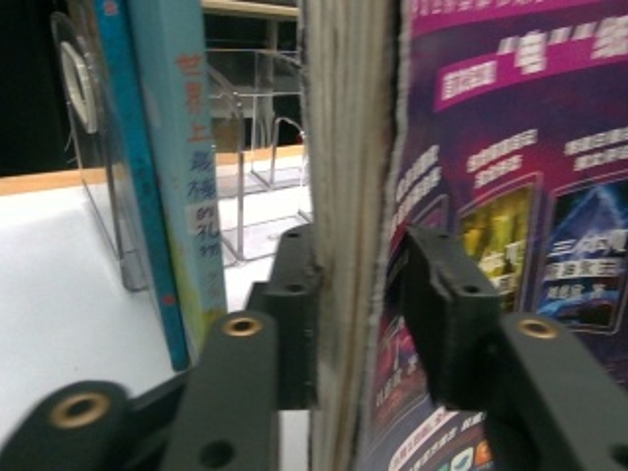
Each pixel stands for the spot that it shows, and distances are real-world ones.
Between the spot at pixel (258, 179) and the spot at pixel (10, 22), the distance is 1.322 meters.
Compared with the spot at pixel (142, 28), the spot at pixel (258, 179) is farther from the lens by 0.316 meters.
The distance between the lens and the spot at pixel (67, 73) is 0.285 meters.
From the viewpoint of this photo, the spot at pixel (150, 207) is 0.173 meters away.
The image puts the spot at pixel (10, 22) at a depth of 1.278 meters.
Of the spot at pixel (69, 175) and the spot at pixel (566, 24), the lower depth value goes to the spot at pixel (566, 24).
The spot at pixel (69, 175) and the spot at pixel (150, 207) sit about 0.332 meters from each other.
